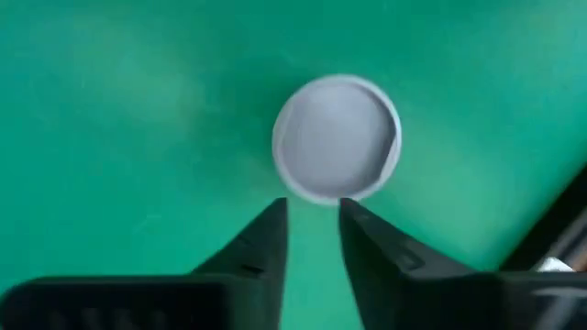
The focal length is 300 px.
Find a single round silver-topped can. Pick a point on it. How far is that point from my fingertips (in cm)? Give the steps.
Where the fingertips would meet: pixel (320, 213), depth: about 10.9 cm
Single round silver-topped can: pixel (338, 151), depth: about 16.0 cm
Forward = object depth - fingertip depth = 16.0 - 10.9 = 5.1 cm
Right of the fingertips: about 1.5 cm
Down from the fingertips: about -2.5 cm
Total distance = sqrt(forward^2 + right^2 + down^2) = sqrt(5.1^2 + 1.5^2 + (-2.5)^2) = 5.9 cm
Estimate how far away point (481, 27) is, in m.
0.174
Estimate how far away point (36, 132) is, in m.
0.182
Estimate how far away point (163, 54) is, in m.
0.175
